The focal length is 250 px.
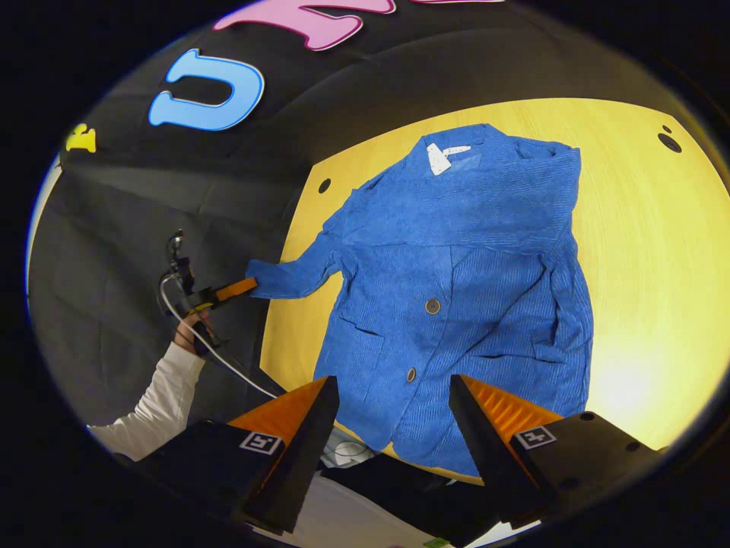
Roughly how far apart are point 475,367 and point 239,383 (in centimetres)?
112.5

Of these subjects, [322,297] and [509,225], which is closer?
[509,225]

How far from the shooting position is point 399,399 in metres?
0.32

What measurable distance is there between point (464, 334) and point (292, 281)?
501 mm

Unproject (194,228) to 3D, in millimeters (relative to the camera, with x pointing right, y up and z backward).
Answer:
(-728, 221, -834)

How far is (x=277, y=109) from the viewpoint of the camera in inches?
17.19

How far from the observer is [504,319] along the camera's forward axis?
257 millimetres

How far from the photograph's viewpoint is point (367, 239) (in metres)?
0.49

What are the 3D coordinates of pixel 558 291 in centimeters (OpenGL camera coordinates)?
(22.0, -2.1, -21.3)

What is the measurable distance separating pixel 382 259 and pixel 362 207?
173mm

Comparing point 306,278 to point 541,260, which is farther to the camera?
point 306,278

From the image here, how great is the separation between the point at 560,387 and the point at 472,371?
0.12 meters

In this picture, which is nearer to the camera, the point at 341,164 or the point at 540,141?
the point at 540,141

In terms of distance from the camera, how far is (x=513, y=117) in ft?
1.06

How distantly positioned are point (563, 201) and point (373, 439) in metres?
0.49

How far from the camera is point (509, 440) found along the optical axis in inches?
2.33

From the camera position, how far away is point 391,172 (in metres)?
0.53

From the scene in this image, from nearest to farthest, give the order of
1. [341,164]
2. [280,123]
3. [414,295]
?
[414,295], [280,123], [341,164]

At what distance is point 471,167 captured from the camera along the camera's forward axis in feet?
1.20

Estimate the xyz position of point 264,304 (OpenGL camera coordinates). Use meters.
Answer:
(-0.455, -0.154, -1.024)

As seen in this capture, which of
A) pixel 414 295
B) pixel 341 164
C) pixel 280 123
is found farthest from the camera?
pixel 341 164

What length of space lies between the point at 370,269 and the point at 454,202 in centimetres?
21.0

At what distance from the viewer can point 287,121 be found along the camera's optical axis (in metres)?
0.50
